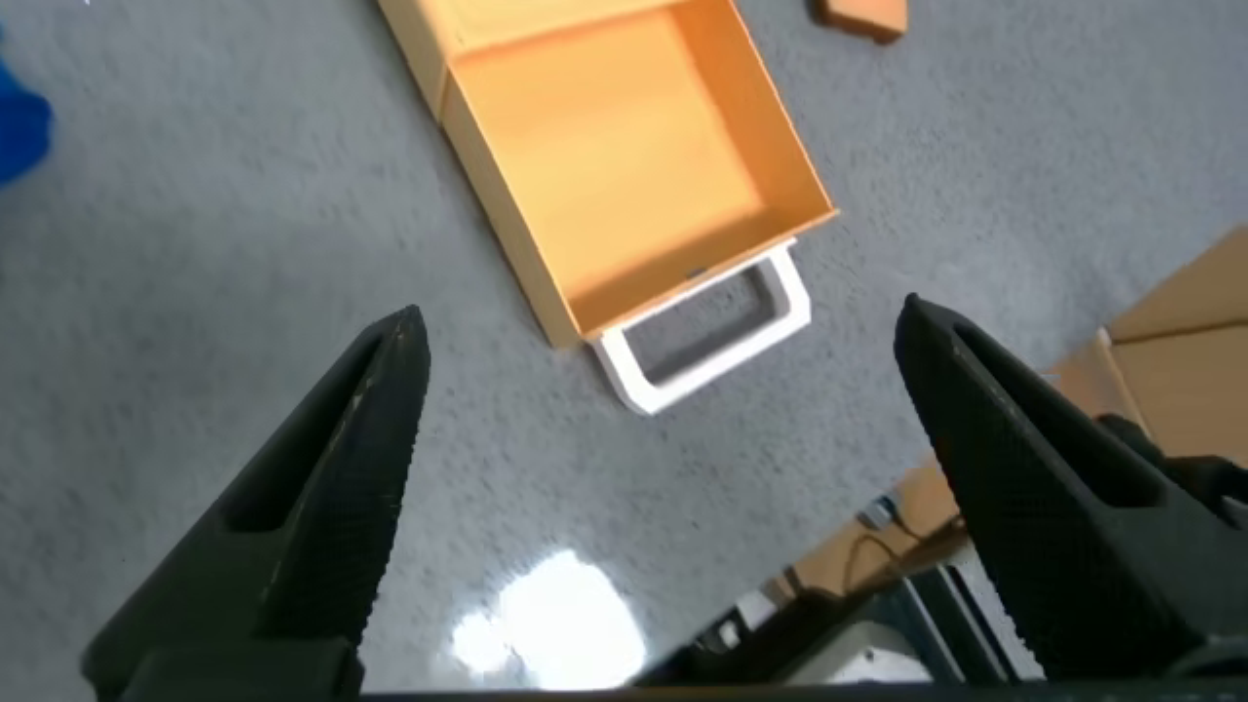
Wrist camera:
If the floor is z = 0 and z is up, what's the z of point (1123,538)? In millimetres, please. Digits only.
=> 326
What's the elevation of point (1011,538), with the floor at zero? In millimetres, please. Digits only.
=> 308
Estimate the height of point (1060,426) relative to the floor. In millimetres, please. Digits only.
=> 314
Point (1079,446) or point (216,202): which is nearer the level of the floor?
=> point (216,202)
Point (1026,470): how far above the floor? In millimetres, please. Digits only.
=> 313
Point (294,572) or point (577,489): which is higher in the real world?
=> point (294,572)
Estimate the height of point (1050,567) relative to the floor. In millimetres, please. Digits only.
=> 315
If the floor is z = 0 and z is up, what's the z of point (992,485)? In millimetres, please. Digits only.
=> 306
